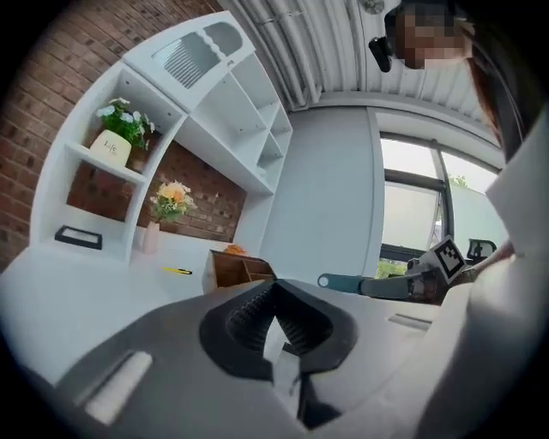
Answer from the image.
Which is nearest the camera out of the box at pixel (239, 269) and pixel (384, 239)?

The box at pixel (239, 269), by the look of it.

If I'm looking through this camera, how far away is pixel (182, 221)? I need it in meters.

Pixel (182, 221) sits about 0.664 m away.

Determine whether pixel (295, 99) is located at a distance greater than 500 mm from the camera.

yep

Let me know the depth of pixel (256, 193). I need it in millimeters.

It's 992 mm away.

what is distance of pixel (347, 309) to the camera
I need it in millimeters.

Close to 48 mm.

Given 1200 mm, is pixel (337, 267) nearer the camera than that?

yep

